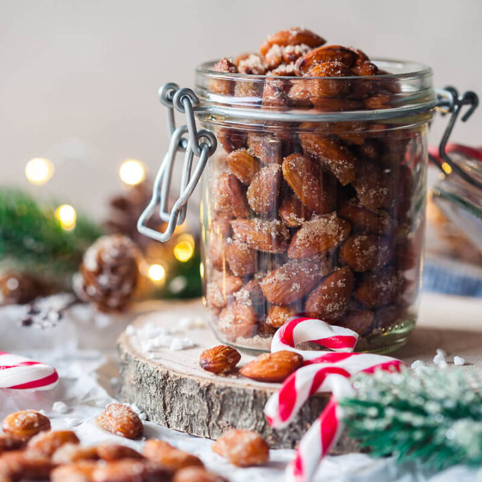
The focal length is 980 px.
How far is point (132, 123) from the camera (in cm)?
57.6
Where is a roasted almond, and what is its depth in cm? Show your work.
Position in the image: (294, 280)
Edge pixels: (264, 295), (329, 261)
Size in the image = √((329 - 264)² + (295 - 261)²) = 73 px
Real size ≈ 2.5 cm
Distance = focal length × real size / size in the image = 980 × 2.5 / 73 = 33.6 cm
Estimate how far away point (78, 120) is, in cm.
57.4
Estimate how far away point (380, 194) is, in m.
0.339
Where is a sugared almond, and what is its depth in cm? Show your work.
Position in the image: (318, 236)
Edge pixels: (288, 252), (347, 221)
Size in the image = √((347 - 288)² + (252 - 221)²) = 67 px
Real size ≈ 2.3 cm
Distance = focal length × real size / size in the image = 980 × 2.3 / 67 = 33.6 cm
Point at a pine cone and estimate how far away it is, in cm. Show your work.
Position in the image: (108, 272)
Edge pixels: (97, 307), (121, 234)
Size in the image = √((121 - 97)² + (307 - 234)²) = 77 px
Real size ≈ 3.5 cm
Distance = focal length × real size / size in the image = 980 × 3.5 / 77 = 44.5 cm
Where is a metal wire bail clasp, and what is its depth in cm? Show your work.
Position in the image: (191, 149)
Edge pixels: (163, 242), (191, 90)
Size in the image = √((191 - 163)² + (242 - 90)²) = 155 px
Real size ≈ 5.5 cm
Distance = focal length × real size / size in the image = 980 × 5.5 / 155 = 34.8 cm
